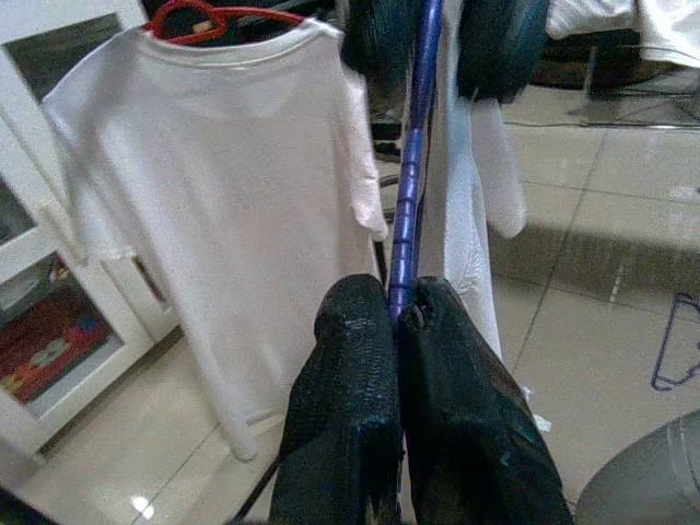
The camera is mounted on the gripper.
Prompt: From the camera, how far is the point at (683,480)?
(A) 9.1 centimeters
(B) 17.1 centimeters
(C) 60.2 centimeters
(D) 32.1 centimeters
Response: D

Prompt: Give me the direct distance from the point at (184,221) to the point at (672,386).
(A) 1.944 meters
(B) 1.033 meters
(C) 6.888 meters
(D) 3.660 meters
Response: B

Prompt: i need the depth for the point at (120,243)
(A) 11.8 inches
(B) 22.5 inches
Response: B

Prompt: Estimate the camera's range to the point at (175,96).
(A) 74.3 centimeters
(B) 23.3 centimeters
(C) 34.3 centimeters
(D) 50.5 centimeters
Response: D

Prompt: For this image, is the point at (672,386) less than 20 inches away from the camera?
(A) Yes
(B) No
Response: B

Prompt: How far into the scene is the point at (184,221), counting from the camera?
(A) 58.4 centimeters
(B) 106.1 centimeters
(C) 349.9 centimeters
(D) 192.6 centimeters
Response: A

